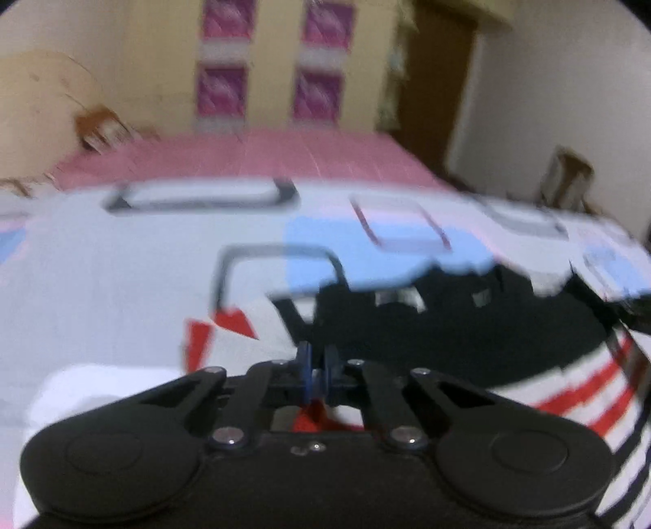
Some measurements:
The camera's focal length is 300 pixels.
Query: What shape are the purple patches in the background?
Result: Roughly square
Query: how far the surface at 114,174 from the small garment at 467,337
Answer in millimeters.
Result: 1352
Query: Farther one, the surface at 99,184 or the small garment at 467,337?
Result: surface at 99,184
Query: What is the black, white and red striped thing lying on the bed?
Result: A piece of clothing
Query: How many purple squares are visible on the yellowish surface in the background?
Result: Four
